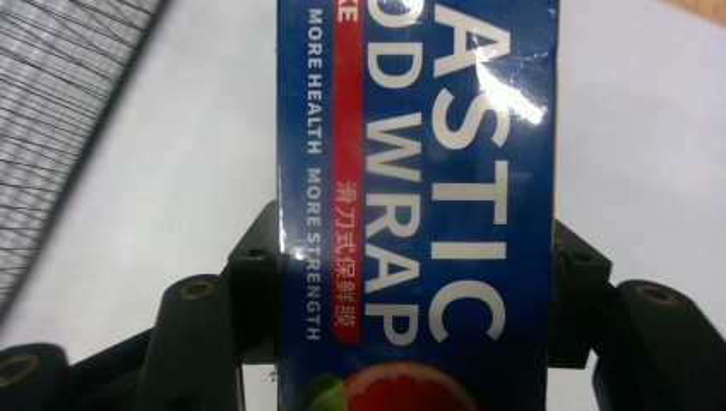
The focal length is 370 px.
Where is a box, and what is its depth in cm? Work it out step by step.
Location: (420, 206)
Opposite edges: (279, 205), (552, 205)
Size in the image = 552 − 279 = 273 px
Physical size ≈ 4.4 cm
Distance = focal length × physical size ÷ size in the image = 370 × 4.4 ÷ 273 = 6.0 cm
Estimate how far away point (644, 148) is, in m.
0.252
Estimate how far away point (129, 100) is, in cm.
25.0
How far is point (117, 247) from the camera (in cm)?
24.3
